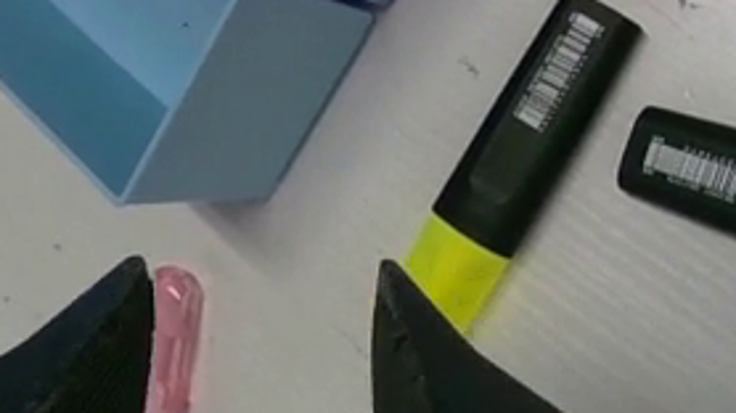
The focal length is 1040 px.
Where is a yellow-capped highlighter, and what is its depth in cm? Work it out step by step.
Pixel: (512, 165)
Edges: (478, 135), (555, 181)
Size in the image = √((555 - 478)² + (181 - 135)²) = 90 px
Physical size ≈ 2.5 cm
Depth = focal length · physical size / size in the image = 1040 · 2.5 / 90 = 28.9 cm
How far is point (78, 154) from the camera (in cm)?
29.0
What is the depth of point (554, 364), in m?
0.291
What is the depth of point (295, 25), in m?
0.288
